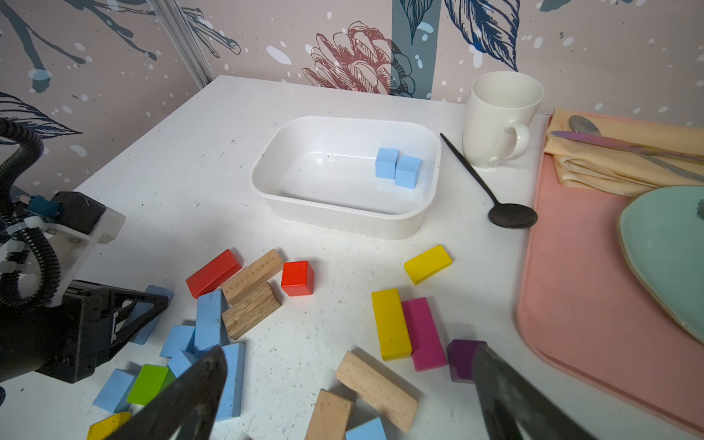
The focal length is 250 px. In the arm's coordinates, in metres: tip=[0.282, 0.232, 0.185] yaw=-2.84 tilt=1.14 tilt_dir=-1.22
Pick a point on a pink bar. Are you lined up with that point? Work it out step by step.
Pink bar: at (429, 353)
Spot straight below the gripper: (369, 398)
Error right in the image ≈ 0.058 m
Error up in the image ≈ 0.032 m
Image right, in the arm's axes = (cos(yaw), sin(yaw)) = (cos(-2.84), sin(-2.84)) = (-0.955, -0.297)
Image up, in the arm's axes = (-sin(yaw), cos(yaw)) = (0.297, -0.955)
Move = error right · image right + error up · image up = 0.058 · (-0.955, -0.297) + 0.032 · (0.297, -0.955) = (-0.046, -0.048) m
New position = tip + move = (0.282, 0.232) + (-0.046, -0.048) = (0.236, 0.184) m
Distance to move = √((-0.046)² + (-0.048)²) = 0.066 m
Lined up (within 0.02 m)? 0.066 ≥ 0.02, so no
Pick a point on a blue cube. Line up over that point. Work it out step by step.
Blue cube: at (387, 156)
Spot straight below the gripper: (369, 398)
Error right in the image ≈ 0.038 m
Error up in the image ≈ 0.275 m
Image right, in the arm's axes = (cos(yaw), sin(yaw)) = (cos(-2.84), sin(-2.84)) = (-0.955, -0.297)
Image up, in the arm's axes = (-sin(yaw), cos(yaw)) = (0.297, -0.955)
Move = error right · image right + error up · image up = 0.038 · (-0.955, -0.297) + 0.275 · (0.297, -0.955) = (0.045, -0.274) m
New position = tip + move = (0.282, 0.232) + (0.045, -0.274) = (0.327, -0.042) m
Distance to move = √(0.045² + (-0.274)²) = 0.278 m
Lined up before the move (within 0.02 m)? 0.278 ≥ 0.02, so no
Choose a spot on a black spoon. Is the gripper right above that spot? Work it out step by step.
Black spoon: at (512, 216)
Spot straight below the gripper: (369, 398)
Error right in the image ≈ 0.181 m
Error up in the image ≈ 0.171 m
Image right, in the arm's axes = (cos(yaw), sin(yaw)) = (cos(-2.84), sin(-2.84)) = (-0.955, -0.297)
Image up, in the arm's axes = (-sin(yaw), cos(yaw)) = (0.297, -0.955)
Move = error right · image right + error up · image up = 0.181 · (-0.955, -0.297) + 0.171 · (0.297, -0.955) = (-0.122, -0.217) m
New position = tip + move = (0.282, 0.232) + (-0.122, -0.217) = (0.160, 0.015) m
Distance to move = √((-0.122)² + (-0.217)²) = 0.249 m
Lined up (within 0.02 m)? 0.249 ≥ 0.02, so no
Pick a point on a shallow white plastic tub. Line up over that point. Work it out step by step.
Shallow white plastic tub: at (316, 182)
Spot straight below the gripper: (369, 398)
Error right in the image ≈ -0.074 m
Error up in the image ≈ 0.268 m
Image right, in the arm's axes = (cos(yaw), sin(yaw)) = (cos(-2.84), sin(-2.84)) = (-0.955, -0.297)
Image up, in the arm's axes = (-sin(yaw), cos(yaw)) = (0.297, -0.955)
Move = error right · image right + error up · image up = -0.074 · (-0.955, -0.297) + 0.268 · (0.297, -0.955) = (0.150, -0.234) m
New position = tip + move = (0.282, 0.232) + (0.150, -0.234) = (0.432, -0.002) m
Distance to move = √(0.150² + (-0.234)²) = 0.278 m
Lined up before the move (within 0.02 m)? 0.278 ≥ 0.02, so no
